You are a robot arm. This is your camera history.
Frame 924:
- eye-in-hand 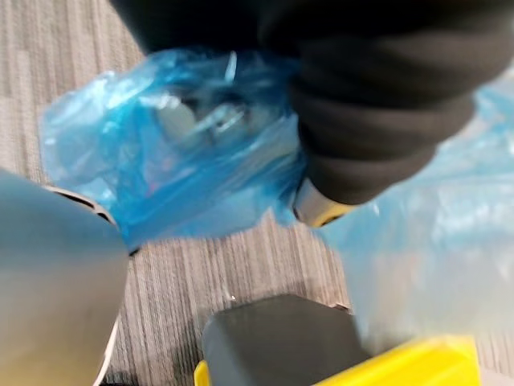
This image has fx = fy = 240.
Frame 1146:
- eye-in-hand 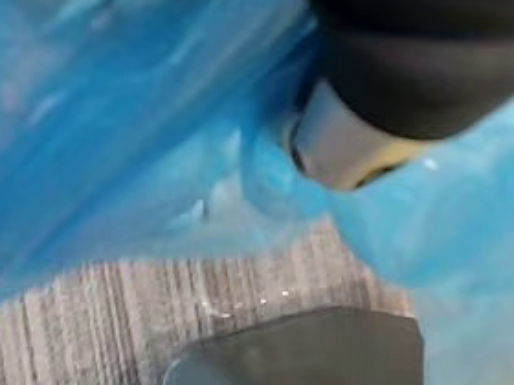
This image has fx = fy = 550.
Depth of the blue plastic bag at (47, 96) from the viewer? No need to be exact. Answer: 97 millimeters.
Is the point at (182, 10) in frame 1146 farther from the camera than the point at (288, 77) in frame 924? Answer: Yes.
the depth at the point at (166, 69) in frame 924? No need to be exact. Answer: 76 millimeters.
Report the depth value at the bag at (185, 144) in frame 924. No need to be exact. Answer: 87 millimeters.
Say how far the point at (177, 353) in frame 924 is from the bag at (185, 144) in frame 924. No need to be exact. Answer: 575 millimeters.
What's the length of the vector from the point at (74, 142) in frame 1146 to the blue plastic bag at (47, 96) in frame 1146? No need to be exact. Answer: 10 millimeters.
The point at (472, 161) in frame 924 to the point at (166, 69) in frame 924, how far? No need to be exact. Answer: 164 millimeters.
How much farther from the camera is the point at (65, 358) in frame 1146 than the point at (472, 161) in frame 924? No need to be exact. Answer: 406 millimeters.
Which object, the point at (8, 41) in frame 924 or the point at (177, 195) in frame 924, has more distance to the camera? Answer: The point at (8, 41) in frame 924.
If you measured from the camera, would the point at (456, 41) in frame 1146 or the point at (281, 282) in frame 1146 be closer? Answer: The point at (456, 41) in frame 1146.
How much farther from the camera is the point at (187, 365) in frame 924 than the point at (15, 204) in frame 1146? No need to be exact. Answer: 413 millimeters.
